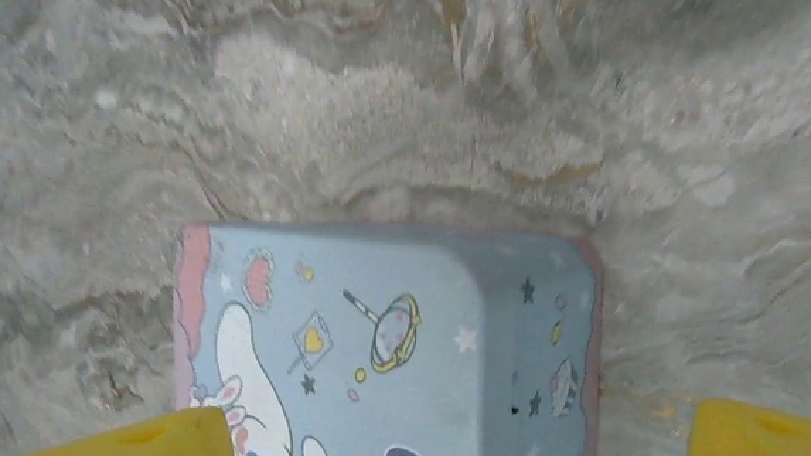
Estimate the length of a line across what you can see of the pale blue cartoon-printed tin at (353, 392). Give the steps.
Real span ≈ 14.2 cm
Opposite edges: (177, 392), (596, 392)
Apparent span = 596 - 177 = 419 px
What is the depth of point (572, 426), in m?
0.159
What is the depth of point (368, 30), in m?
0.235
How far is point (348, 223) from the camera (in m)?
0.246
